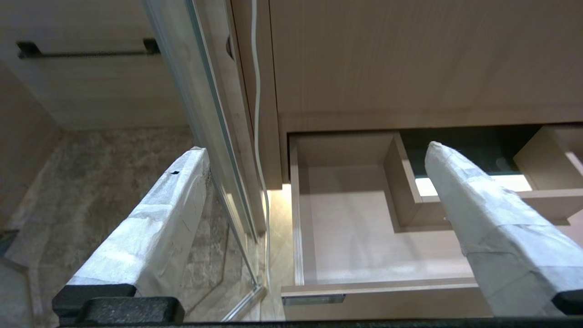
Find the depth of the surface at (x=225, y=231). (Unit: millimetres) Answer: Approximately 1034 mm.
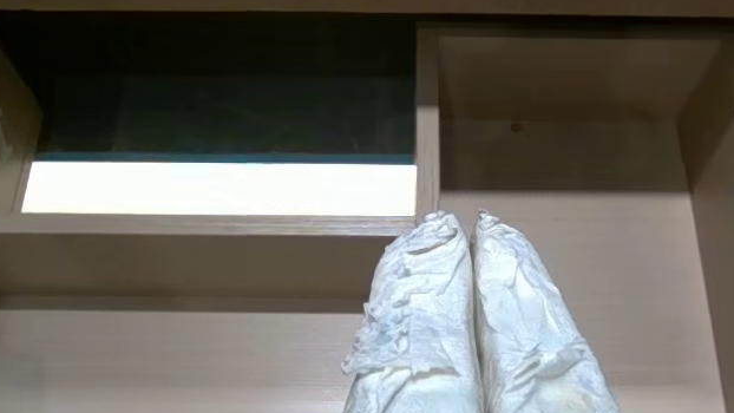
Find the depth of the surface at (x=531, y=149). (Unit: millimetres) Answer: Approximately 779 mm.
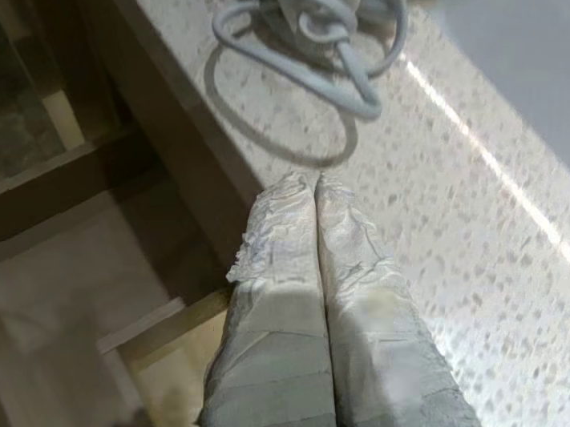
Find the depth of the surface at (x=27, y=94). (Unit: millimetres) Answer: Approximately 1195 mm.
